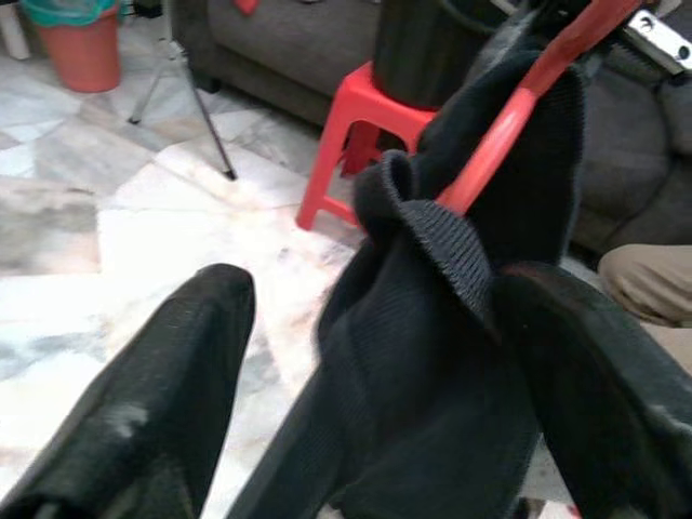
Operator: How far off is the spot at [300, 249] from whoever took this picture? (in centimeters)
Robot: Close to 115.9 centimeters.
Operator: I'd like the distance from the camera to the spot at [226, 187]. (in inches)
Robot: About 49.6 inches.
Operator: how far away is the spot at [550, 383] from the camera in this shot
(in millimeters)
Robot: That's 77 millimeters.
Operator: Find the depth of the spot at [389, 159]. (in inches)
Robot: Depth: 4.4 inches.
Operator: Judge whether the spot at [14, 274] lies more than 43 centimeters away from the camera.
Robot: yes
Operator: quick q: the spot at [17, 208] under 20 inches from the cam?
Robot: no
